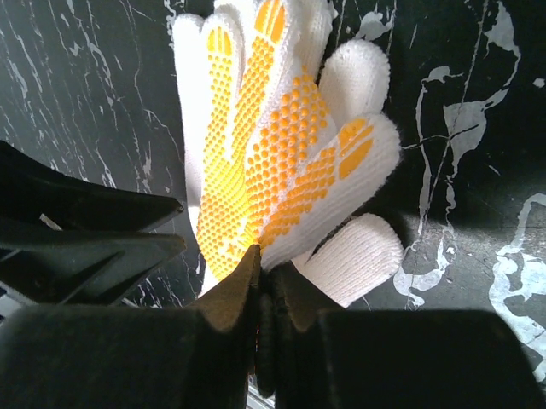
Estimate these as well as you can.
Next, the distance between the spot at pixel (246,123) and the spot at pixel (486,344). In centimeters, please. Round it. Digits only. 13
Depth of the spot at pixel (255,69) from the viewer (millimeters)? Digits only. 141
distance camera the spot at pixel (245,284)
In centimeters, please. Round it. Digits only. 10
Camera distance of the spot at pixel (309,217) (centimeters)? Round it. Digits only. 12
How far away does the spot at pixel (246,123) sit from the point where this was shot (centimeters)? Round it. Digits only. 15
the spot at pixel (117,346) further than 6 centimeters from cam No
